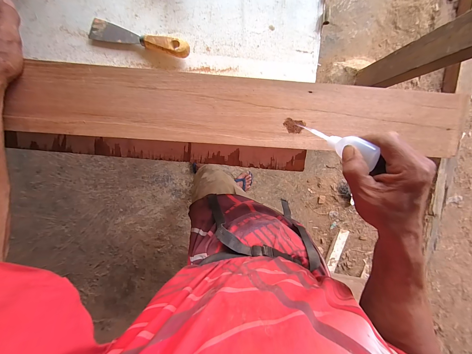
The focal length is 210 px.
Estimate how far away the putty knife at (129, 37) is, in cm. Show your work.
Edges: (90, 28), (189, 53)
True size across the view ≈ 16.9 cm
Apparent size = sqrt((189 - 90)^2 + (53 - 28)^2) = 102 px
Distance = focal length * true size / apparent size = 210 * 16.9 / 102 = 34.8 cm
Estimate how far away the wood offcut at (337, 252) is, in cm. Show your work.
Edges: (345, 229), (329, 270)
True size across the view ≈ 29.3 cm
Apparent size = sqrt((345 - 329)^2 + (270 - 229)^2) = 44 px
Distance = focal length * true size / apparent size = 210 * 29.3 / 44 = 139.8 cm
